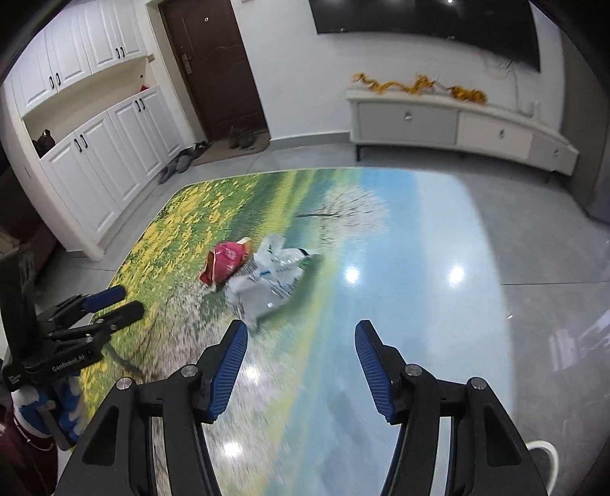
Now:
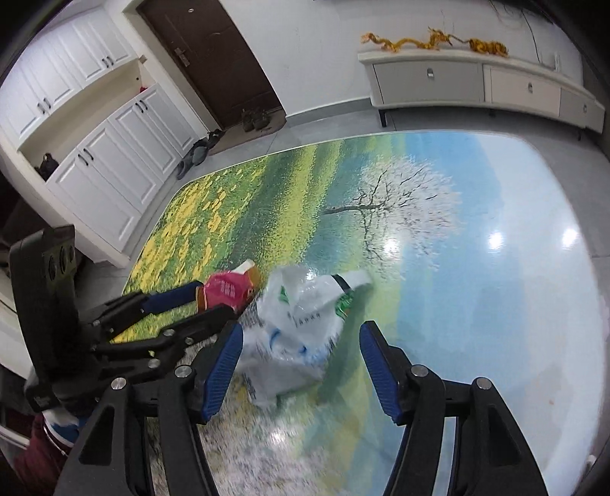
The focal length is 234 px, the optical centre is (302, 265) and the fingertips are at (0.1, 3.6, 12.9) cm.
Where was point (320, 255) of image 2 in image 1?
[292, 240]
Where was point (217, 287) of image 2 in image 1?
[222, 252]
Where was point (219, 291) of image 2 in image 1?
[224, 255]
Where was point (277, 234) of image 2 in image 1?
[263, 226]
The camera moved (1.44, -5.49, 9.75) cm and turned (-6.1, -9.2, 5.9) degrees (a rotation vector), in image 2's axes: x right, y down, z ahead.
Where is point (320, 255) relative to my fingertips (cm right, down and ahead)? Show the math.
Match in image 1: (292, 240)
Lens distortion: small
Corrected for the turn = (292, 240) rotated by (6.1, 9.2, -5.9) degrees = (326, 213)
Parallax in y = 213 − 255 = -42 px
Pixels from centre = 213 − 265 = -52 px
Depth = (focal length × move down − pixels from centre × move ahead) ÷ parallax = (234 × (-5.49) − (-52) × 9.75) ÷ (-42) = (-1284.66 − (-507)) ÷ (-42) = -777.66 ÷ (-42) = 18.5 cm
Right of the camera = (x − centre x) × depth ÷ focal length = (320 − 302) × 18.5 ÷ 234 = 1.4 cm
Down from the camera = (y − centre y) × depth ÷ focal length = (255 − 265) × 18.5 ÷ 234 = -0.8 cm
From the fingertips = (right, down, depth) − fingertips = (1.4, -0.8, 18.5) − (0.1, 3.6, 12.9) = (1.3, -4.4, 5.6) cm
Would closing now pinch that exact spot? no
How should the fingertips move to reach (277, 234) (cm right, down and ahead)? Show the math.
Match in image 1: (263, 226)
Lens distortion: small
Corrected for the turn = (263, 226) rotated by (6.1, 9.2, -5.9) degrees = (295, 203)
Parallax in y = 203 − 234 = -31 px
Pixels from centre = 203 − 265 = -62 px
Depth = (focal length × move down − pixels from centre × move ahead) ÷ parallax = (234 × (-5.49) − (-62) × 9.75) ÷ (-31) = (-1284.66 − (-604.5)) ÷ (-31) = -680.16 ÷ (-31) = 21.9 cm
Right of the camera = (x − centre x) × depth ÷ focal length = (277 − 302) × 21.9 ÷ 234 = -2.3 cm
Down from the camera = (y − centre y) × depth ÷ focal length = (234 − 265) × 21.9 ÷ 234 = -2.9 cm
From the fingertips = (right, down, depth) − fingertips = (-2.3, -2.9, 21.9) − (0.1, 3.6, 12.9) = (-2.4, -6.5, 9.0) cm
Would closing now pinch that exact spot? no
